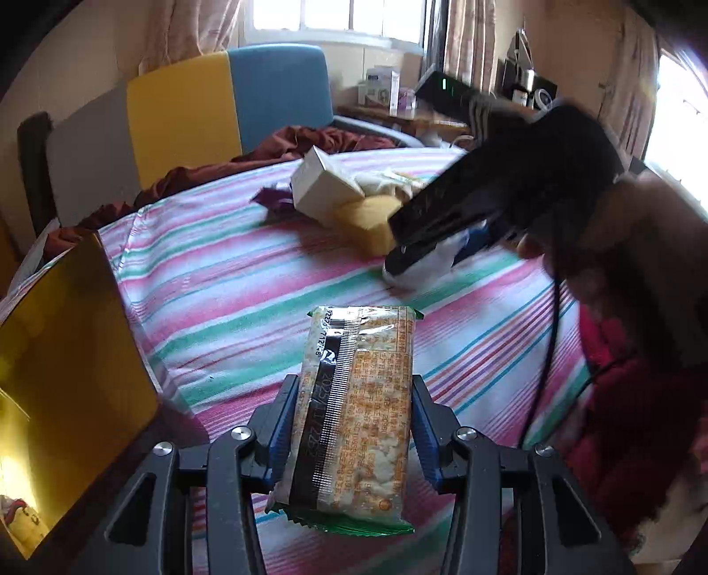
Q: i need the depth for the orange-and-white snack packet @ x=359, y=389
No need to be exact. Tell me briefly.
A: 105 millimetres from the camera.
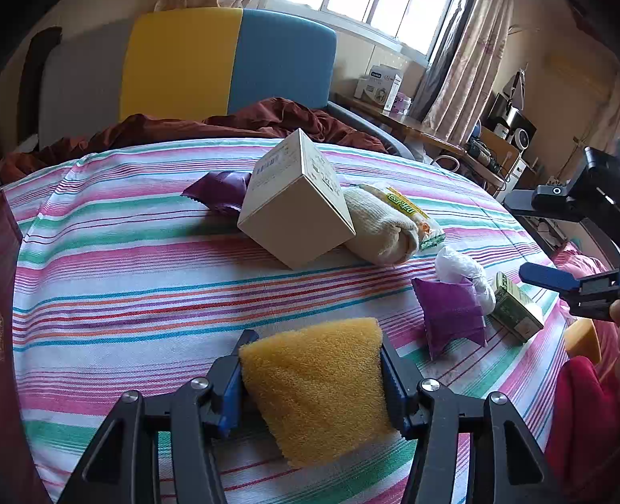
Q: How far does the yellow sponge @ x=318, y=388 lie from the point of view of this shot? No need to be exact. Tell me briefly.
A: Looks like 78 millimetres.
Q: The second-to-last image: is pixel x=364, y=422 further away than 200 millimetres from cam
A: no
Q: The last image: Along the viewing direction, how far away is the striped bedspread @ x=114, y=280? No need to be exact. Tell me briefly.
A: 115 millimetres or so.
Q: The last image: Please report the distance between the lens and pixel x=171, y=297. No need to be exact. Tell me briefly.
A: Somewhere near 122 millimetres.
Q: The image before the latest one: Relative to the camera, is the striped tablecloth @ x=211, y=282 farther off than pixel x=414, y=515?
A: yes
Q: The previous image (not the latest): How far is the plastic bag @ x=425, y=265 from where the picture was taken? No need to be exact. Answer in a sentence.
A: Its depth is about 200 millimetres.
